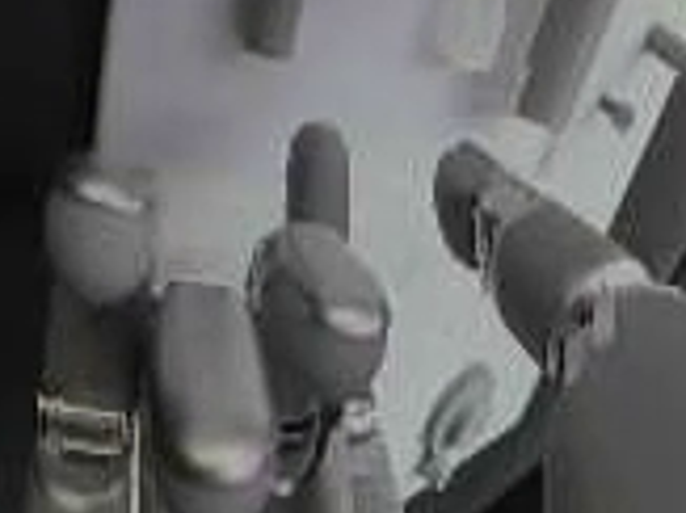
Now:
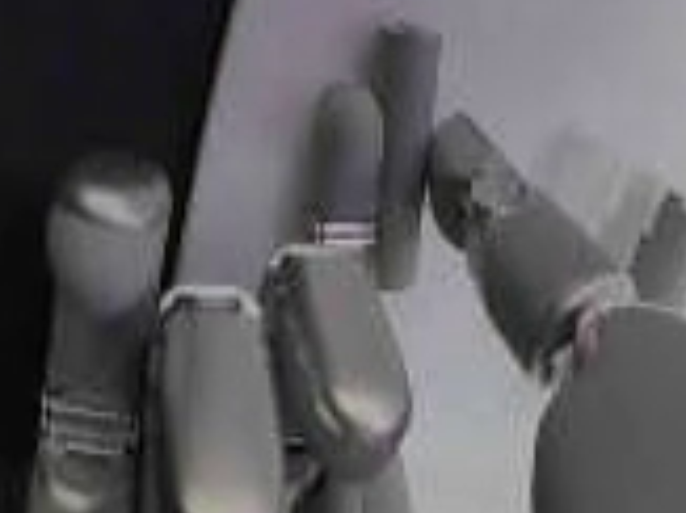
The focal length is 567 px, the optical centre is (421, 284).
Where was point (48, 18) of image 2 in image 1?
out of view
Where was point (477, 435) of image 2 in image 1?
[400, 166]
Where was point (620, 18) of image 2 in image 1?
out of view
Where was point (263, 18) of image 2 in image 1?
out of view
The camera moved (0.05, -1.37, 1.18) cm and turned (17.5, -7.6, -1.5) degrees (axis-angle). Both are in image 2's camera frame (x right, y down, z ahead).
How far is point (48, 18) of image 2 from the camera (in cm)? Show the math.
Same point in image 1: out of view, so can't triangulate
Depth by eye ≈ 8.9 cm
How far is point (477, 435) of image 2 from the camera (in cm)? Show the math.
Same point in image 1: (400, 166)
Lens distortion: too large to triangulate
Depth by eye ≈ 20.4 cm
